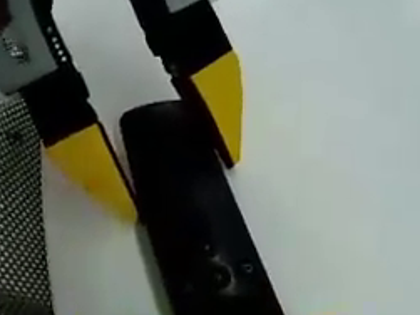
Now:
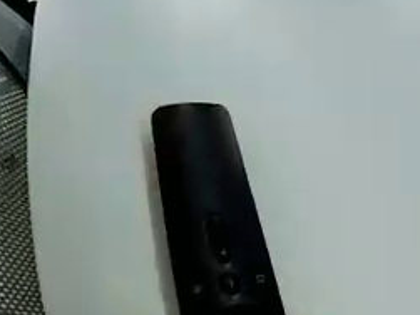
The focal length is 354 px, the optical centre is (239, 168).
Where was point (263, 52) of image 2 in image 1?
[280, 43]
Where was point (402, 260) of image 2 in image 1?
[406, 260]
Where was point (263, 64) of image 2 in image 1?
[280, 55]
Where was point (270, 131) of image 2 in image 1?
[283, 122]
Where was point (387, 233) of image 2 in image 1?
[393, 232]
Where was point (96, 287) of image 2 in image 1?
[99, 267]
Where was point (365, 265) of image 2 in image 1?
[370, 262]
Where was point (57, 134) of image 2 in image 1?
hidden
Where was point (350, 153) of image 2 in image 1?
[362, 149]
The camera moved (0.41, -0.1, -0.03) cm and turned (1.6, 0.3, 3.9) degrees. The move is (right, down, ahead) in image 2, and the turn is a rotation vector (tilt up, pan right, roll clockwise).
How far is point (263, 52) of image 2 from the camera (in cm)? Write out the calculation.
In image 1: (280, 43)
Lens distortion: too large to triangulate
Depth: about 19.7 cm
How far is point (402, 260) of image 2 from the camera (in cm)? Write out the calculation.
In image 1: (406, 260)
Lens distortion: too large to triangulate
Depth: about 13.5 cm
